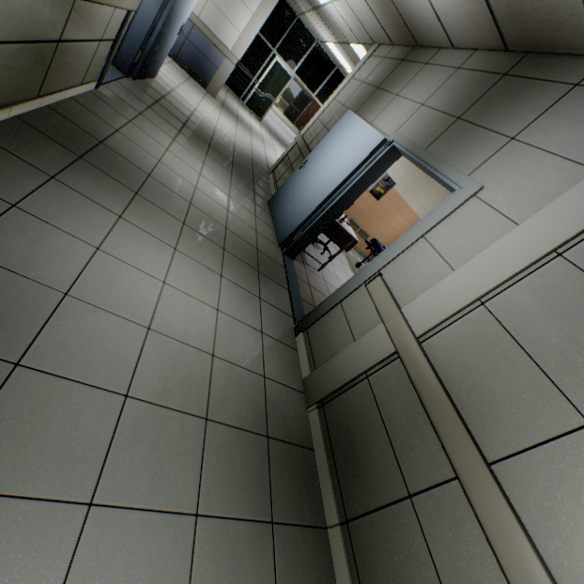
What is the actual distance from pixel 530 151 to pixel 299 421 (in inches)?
108

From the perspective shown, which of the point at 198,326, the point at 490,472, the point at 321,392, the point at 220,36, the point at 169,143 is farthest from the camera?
the point at 220,36

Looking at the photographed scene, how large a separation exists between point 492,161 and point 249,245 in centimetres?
269

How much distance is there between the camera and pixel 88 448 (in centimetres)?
138

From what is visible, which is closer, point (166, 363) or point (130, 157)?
point (166, 363)

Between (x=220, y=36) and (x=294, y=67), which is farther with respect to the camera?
(x=294, y=67)

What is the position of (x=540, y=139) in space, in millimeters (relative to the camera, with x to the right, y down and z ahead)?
(1854, -1138, 2232)

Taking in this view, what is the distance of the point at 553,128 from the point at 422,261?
1299 mm

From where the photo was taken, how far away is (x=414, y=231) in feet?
8.88

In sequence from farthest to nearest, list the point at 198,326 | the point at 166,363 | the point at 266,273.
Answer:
the point at 266,273, the point at 198,326, the point at 166,363

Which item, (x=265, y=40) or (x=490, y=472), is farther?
(x=265, y=40)

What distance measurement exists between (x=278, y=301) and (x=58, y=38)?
2.93m

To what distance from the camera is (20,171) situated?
6.86ft

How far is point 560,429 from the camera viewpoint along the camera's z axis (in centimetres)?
142

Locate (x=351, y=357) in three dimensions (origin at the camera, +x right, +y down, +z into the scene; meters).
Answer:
(0.51, 0.55, 2.54)

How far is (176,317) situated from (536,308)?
234 centimetres

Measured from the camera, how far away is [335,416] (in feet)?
7.94

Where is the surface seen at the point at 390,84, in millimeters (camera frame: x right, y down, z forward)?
(1509, -3181, 4603)

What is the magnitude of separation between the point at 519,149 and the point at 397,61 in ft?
11.8

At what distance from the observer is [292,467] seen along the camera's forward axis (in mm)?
2129

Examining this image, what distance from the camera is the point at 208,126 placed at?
619 cm

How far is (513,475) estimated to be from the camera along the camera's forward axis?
147 centimetres

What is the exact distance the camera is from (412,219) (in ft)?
27.6
